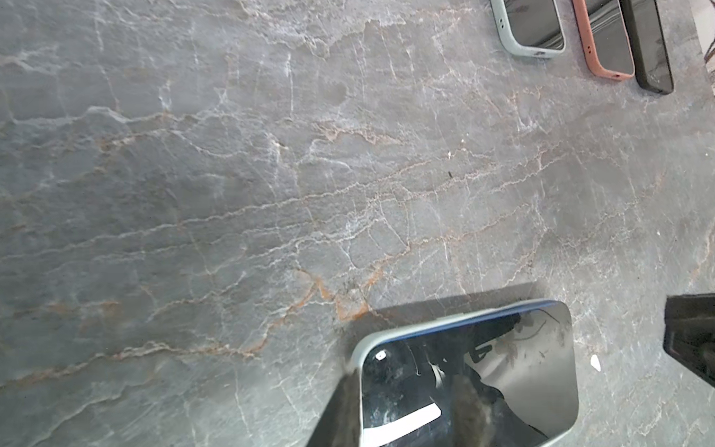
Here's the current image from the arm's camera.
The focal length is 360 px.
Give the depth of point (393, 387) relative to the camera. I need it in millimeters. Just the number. 169
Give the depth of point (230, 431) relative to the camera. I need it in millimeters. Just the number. 151
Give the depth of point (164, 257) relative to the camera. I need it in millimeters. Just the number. 149
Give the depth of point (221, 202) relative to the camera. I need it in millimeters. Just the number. 158
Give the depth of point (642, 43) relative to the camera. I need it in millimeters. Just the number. 341
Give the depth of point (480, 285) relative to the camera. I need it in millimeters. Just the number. 211
